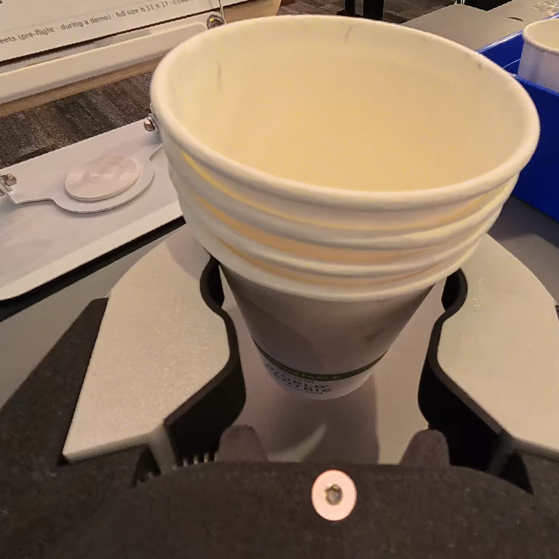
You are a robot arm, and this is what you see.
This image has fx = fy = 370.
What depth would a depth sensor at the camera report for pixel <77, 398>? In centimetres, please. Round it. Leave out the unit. 7
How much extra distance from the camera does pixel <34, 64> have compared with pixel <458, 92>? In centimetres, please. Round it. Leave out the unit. 10
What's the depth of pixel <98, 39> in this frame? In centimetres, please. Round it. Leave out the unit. 21
